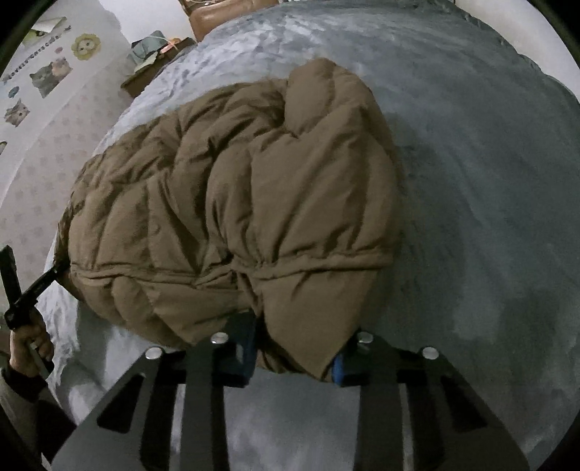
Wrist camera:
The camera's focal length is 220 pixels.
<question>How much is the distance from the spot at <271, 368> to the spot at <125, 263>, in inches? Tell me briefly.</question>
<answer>The Euclidean distance from the spot at <271, 368> to the spot at <125, 263> measures 4.7in.</answer>
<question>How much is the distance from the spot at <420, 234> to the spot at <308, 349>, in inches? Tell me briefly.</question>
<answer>The Euclidean distance from the spot at <420, 234> to the spot at <308, 349> measures 5.9in.</answer>
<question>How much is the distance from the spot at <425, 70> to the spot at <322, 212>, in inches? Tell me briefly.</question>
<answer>The Euclidean distance from the spot at <425, 70> to the spot at <322, 212> measures 16.8in.</answer>
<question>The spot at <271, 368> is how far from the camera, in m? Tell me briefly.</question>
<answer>The camera sees the spot at <271, 368> at a depth of 0.098m.</answer>
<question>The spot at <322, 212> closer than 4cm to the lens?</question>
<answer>No</answer>
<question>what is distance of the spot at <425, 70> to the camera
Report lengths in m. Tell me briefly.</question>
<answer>From the viewpoint of this photo, the spot at <425, 70> is 0.276m away.</answer>
